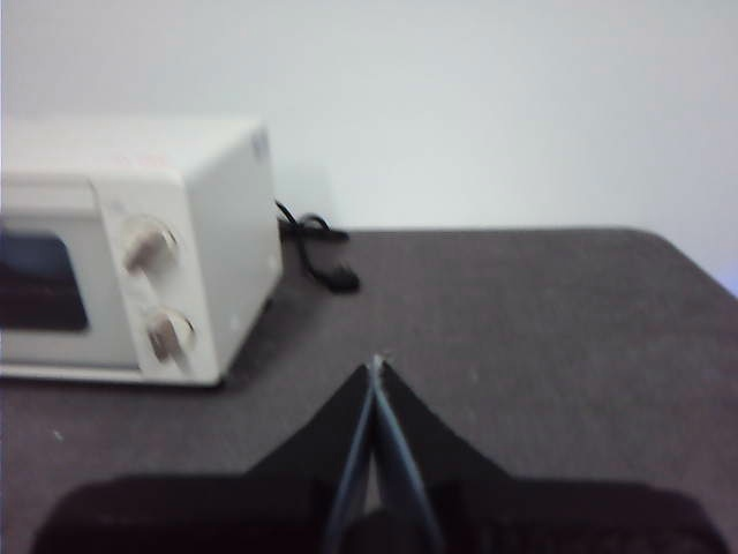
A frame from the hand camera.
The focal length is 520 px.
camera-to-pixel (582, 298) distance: 0.60 m
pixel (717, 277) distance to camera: 0.83 m
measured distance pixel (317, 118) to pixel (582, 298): 0.42 m
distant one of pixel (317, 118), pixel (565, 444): pixel (317, 118)
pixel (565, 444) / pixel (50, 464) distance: 0.38 m
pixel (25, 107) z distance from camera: 0.73 m
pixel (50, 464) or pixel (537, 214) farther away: pixel (537, 214)
